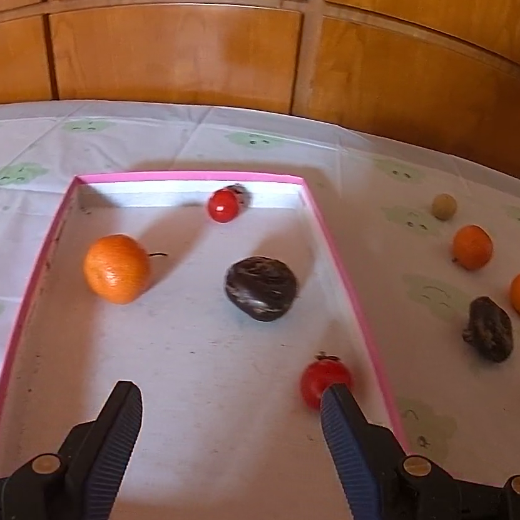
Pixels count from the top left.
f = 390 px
Operator: Looking at the dark fruit @ x=262, y=287, how wide is it?
A. 0.073 meters B. 0.042 meters
Robot: B. 0.042 meters
Operator: What gripper opening do I need for the orange @ x=116, y=265?
A. 0.013 meters B. 0.041 meters C. 0.023 meters D. 0.008 meters
Robot: B. 0.041 meters
Operator: Estimate depth: the orange @ x=116, y=265.
A. 0.443 meters B. 0.944 meters C. 0.208 meters D. 2.010 meters
Robot: C. 0.208 meters
Operator: How much is the distance from the tomato @ x=325, y=372 to the dark fruit @ x=262, y=287?
A. 0.213 meters B. 0.062 meters C. 0.115 meters D. 0.033 meters
Robot: B. 0.062 meters
Operator: Could you estimate how far the tomato @ x=325, y=372 is from the camera?
A. 0.328 meters B. 0.186 meters C. 0.059 meters D. 0.105 meters
Robot: B. 0.186 meters
